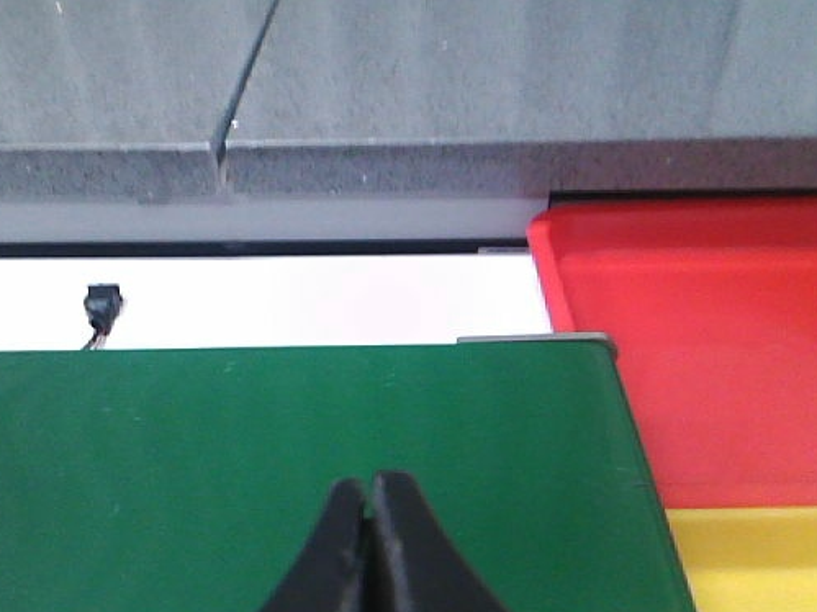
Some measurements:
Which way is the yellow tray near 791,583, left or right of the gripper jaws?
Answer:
Right
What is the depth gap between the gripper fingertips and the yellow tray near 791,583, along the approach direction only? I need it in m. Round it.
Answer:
Approximately 0.21 m
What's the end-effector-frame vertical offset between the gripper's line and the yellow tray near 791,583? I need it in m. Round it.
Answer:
Down: 0.17 m
